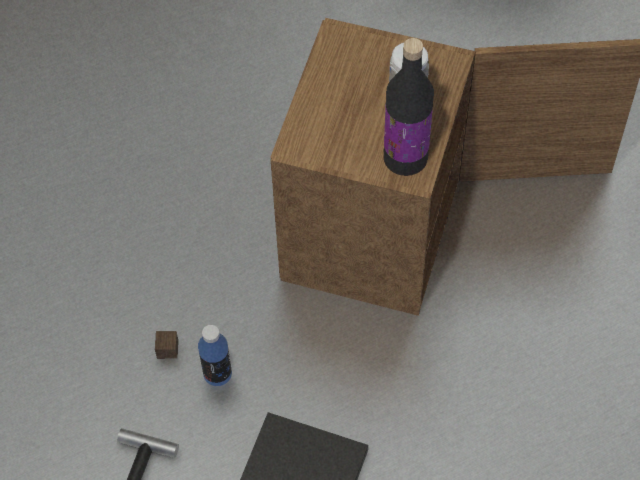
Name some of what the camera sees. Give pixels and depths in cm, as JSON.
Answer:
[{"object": "hammer", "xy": [145, 450], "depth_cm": 257.3}, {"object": "block", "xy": [166, 345], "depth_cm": 266.6}]

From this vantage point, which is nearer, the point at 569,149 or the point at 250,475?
the point at 250,475

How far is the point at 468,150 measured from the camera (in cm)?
279.4

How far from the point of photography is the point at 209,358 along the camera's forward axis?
2.565m

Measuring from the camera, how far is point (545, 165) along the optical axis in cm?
285.6

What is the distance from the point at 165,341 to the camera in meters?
2.670

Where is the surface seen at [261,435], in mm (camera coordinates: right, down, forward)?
(-106, 356, 2582)

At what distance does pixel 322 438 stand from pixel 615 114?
834mm

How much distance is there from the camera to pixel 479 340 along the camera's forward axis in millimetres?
2706

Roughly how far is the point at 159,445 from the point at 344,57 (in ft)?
2.546

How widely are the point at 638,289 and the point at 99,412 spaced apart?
1060mm

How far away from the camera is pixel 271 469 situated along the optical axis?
2548 millimetres

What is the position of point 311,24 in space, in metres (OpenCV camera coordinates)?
(-0.019, -0.472, 3.109)

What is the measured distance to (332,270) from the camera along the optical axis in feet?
8.804

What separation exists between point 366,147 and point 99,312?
668 mm

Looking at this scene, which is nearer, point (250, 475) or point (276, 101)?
point (250, 475)

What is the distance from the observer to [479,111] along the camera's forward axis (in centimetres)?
268.4

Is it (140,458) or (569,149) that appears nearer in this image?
(140,458)
